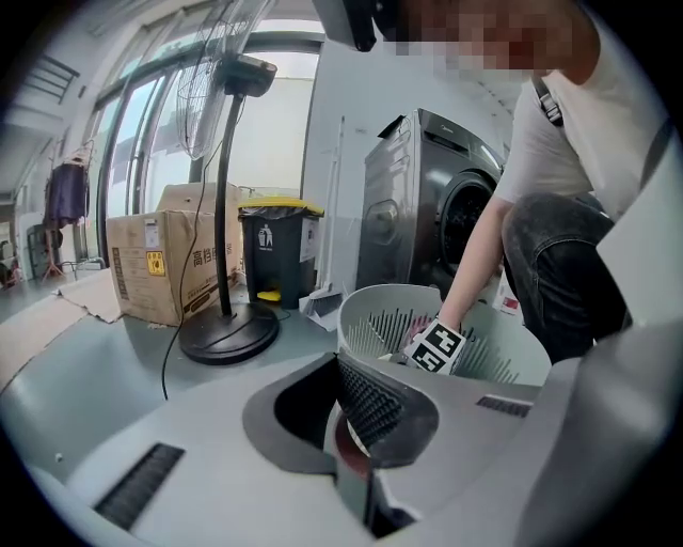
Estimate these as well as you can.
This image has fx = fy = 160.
Along the camera's viewing axis, the yellow lid located at (280, 202) is 61.9cm out.
The range from the camera to the washing machine located at (427, 203) is 41.1cm.
As the crow flies, the spot at (367, 232) to the washing machine located at (427, 203) is 38.4cm.
